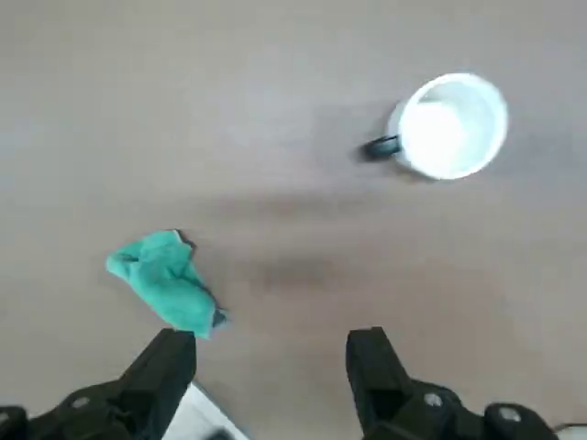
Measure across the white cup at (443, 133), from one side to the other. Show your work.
True size ~ 9.8 cm
Opposite edges: (404, 100), (483, 166)
Size in pixels = sqrt((483 - 404)**2 + (166 - 100)**2) = 103 px
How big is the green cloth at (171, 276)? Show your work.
True size ~ 13.4 cm
Opposite edges: (133, 242), (216, 316)
Size in pixels = sqrt((216 - 133)**2 + (316 - 242)**2) = 111 px
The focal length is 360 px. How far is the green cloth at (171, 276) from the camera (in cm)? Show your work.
Distance from the camera = focal length * true size / size in pixels = 360 * 13.4 / 111 = 43.5 cm
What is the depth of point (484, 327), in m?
0.457
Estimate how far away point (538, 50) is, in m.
0.389
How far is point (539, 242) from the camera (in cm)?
43.3
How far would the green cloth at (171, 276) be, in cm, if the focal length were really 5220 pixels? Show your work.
Distance from the camera = focal length * true size / size in pixels = 5220 * 13.4 / 111 = 630.2 cm
